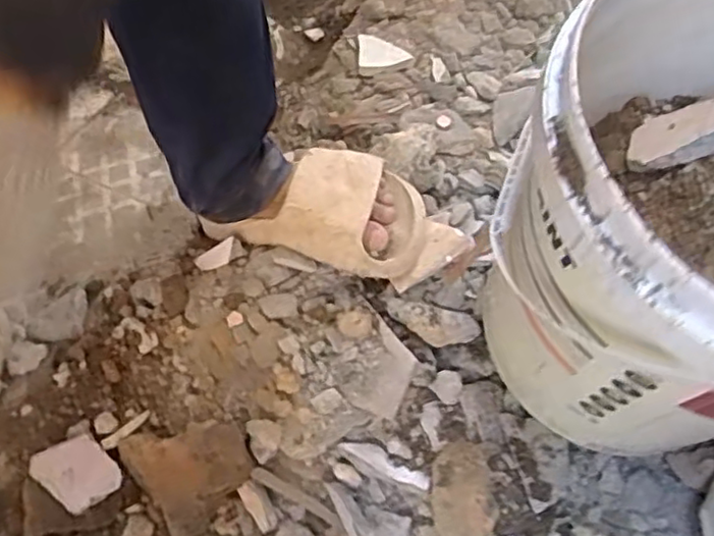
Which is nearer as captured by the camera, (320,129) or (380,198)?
(380,198)

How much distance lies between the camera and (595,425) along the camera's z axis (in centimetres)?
56.4

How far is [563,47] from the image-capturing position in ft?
1.313

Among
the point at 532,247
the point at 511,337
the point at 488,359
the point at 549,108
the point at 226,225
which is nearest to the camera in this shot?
the point at 549,108

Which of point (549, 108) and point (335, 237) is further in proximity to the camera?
point (335, 237)

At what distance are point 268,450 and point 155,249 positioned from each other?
0.899 ft

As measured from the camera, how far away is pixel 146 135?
0.900 meters

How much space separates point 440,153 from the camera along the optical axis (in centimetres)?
77.8

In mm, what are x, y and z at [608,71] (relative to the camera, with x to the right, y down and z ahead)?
(210, -164, 544)

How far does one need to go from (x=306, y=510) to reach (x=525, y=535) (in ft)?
0.714

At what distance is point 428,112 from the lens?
2.650 feet

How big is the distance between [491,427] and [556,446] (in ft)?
0.207

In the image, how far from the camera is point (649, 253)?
1.106 ft

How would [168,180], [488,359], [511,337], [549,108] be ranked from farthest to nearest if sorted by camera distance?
[168,180] → [488,359] → [511,337] → [549,108]

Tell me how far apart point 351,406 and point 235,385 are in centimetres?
13.4

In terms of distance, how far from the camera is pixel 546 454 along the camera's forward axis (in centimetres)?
64.4

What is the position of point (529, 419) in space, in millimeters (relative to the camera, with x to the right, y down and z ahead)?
(167, 144, 653)

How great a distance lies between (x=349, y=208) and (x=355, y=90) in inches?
9.16

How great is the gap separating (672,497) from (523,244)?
0.321 meters

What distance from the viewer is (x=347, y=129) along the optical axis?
817 millimetres

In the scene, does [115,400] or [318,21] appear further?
[318,21]

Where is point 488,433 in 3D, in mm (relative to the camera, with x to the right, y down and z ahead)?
(127, 157, 655)

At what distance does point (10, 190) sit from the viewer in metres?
0.356
